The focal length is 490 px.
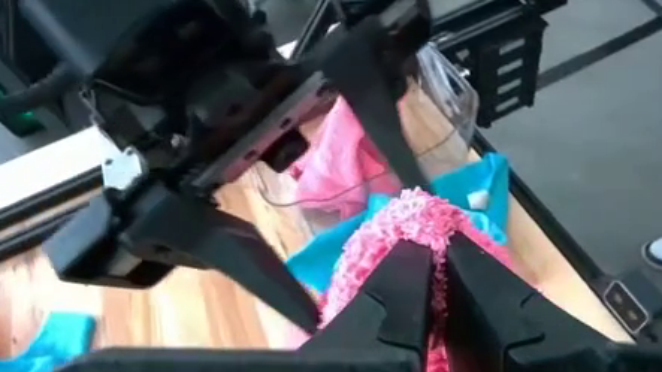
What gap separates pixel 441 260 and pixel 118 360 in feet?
0.212

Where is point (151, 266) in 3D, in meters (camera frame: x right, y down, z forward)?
(-0.079, 0.036, 0.228)

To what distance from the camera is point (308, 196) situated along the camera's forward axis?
0.580 m

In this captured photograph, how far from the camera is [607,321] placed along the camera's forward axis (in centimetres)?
43.5

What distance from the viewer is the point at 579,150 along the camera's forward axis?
5.088 ft

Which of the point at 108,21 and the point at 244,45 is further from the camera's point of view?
the point at 244,45

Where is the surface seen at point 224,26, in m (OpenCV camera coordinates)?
(-0.037, -0.057, 0.177)

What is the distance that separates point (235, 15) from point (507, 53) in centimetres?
64.3

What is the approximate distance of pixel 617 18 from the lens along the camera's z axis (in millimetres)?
1874

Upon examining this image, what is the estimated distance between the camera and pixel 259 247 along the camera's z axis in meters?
0.186

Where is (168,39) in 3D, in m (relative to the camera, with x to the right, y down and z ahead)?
(-0.053, -0.049, 0.167)

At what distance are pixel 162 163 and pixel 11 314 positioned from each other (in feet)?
1.775

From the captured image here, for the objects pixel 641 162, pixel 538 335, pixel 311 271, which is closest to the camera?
pixel 538 335

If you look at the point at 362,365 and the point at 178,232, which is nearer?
the point at 362,365

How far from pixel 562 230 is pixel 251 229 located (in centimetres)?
41.1

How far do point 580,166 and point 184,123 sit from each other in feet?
5.196

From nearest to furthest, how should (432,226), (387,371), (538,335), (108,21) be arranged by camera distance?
1. (387,371)
2. (538,335)
3. (432,226)
4. (108,21)

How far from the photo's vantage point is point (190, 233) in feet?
0.613

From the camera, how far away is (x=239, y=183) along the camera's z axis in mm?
655

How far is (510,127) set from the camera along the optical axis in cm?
167.4

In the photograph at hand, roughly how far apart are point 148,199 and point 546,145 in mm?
1629

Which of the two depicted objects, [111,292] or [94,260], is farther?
[111,292]

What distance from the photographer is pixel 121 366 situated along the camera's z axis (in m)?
0.036
